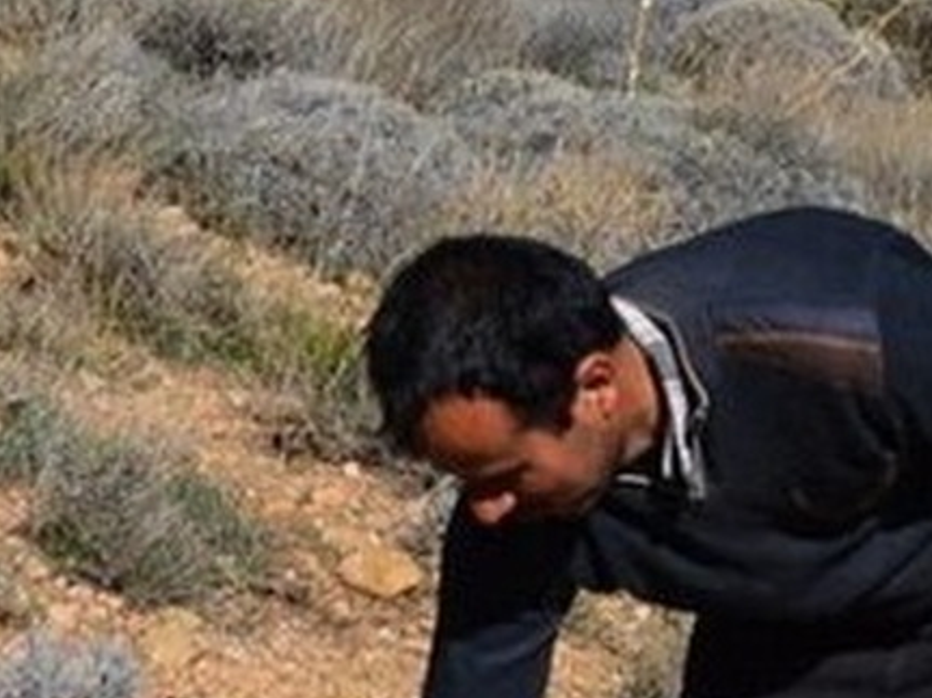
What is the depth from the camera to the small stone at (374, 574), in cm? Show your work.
Edges: (339, 559), (422, 584)
Actual size parallel to the image plane ≈ 17.1 cm
Apparent size = √((422 - 339)² + (584 - 559)²) = 87 px
Focal length ≈ 2650 px
Depth = focal length × actual size / apparent size = 2650 × 17.1 / 87 = 520.9 cm
